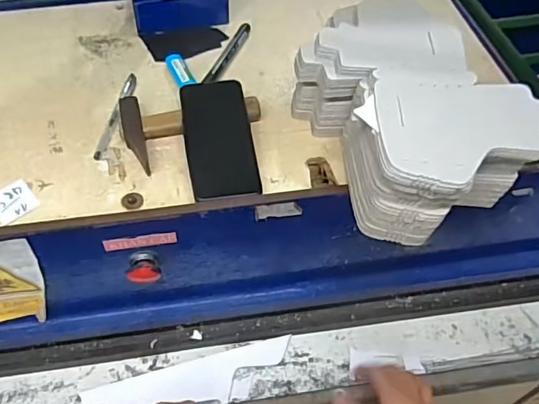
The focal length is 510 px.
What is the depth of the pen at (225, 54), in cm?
69.6
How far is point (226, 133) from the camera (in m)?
0.582
